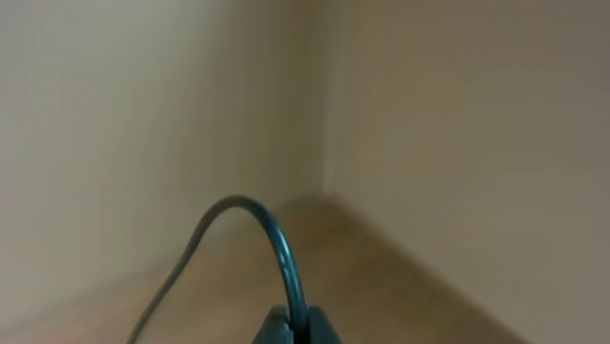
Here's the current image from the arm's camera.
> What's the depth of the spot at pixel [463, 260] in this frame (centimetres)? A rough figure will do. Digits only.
69
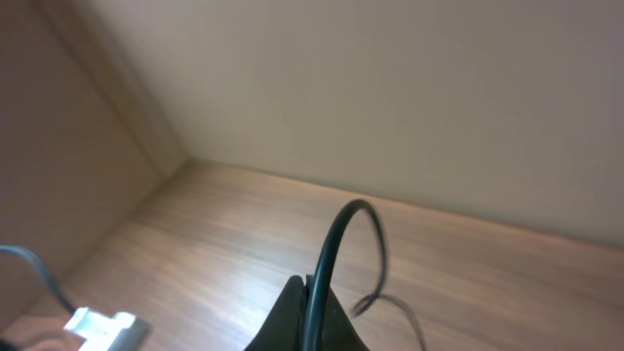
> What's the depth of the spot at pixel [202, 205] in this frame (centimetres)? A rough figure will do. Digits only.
88
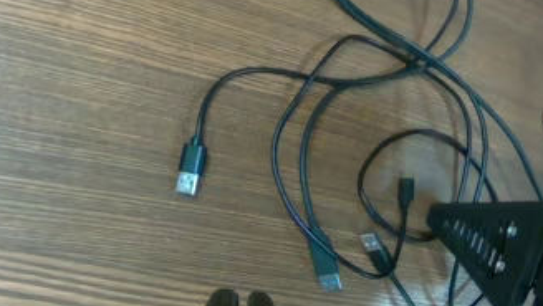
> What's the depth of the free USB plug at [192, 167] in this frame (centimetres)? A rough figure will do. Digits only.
32
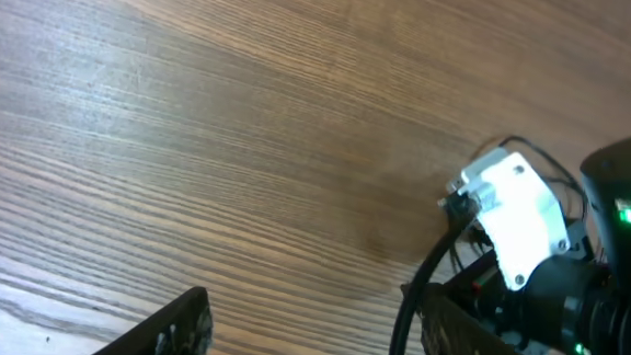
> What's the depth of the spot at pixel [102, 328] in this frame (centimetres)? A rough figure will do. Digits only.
27
